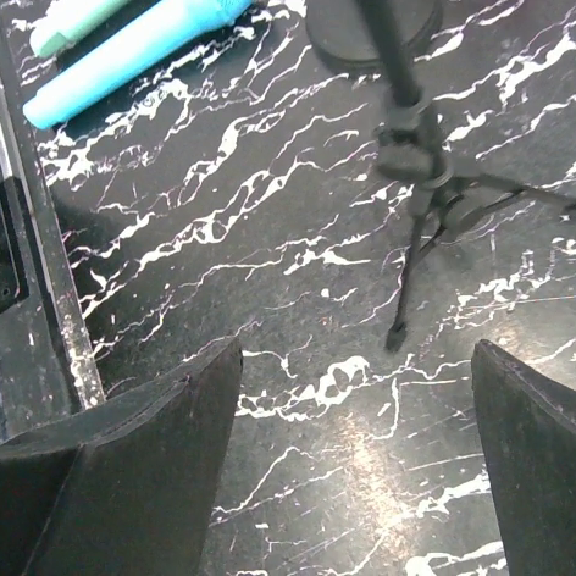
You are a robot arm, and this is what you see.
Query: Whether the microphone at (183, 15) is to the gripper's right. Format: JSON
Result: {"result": false}
